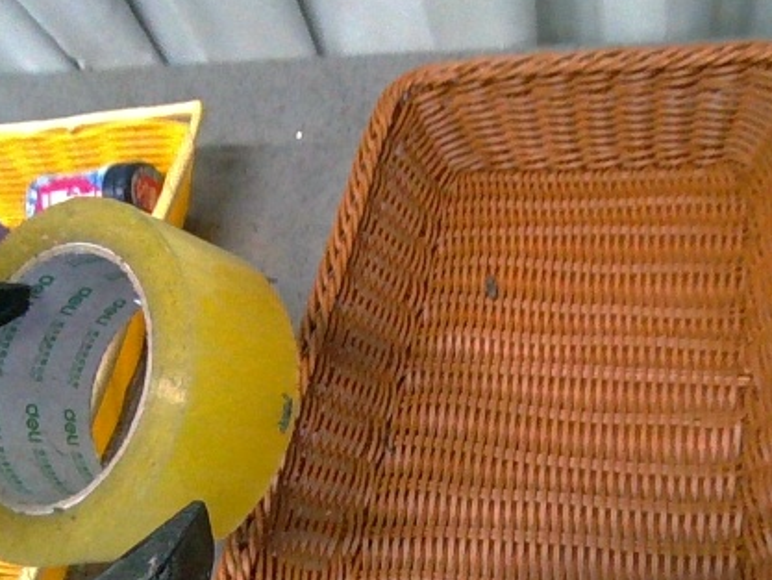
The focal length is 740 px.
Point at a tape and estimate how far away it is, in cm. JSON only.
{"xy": [36, 486], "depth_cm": 23.2}
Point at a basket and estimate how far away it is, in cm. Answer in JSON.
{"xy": [528, 542], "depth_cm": 32.9}
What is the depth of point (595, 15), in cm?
51.1
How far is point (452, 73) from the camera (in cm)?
42.6
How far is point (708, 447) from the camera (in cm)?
33.4
